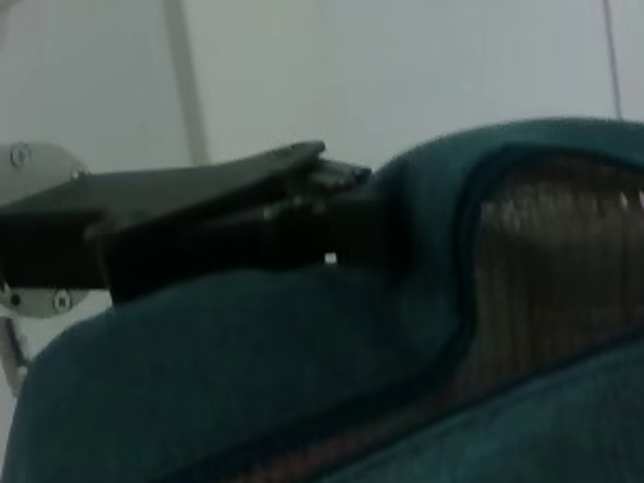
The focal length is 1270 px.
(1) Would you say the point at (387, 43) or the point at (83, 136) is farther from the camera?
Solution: the point at (83, 136)
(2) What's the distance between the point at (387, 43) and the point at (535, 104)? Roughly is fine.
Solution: roughly 0.2 m
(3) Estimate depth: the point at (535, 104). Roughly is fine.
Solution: roughly 0.8 m
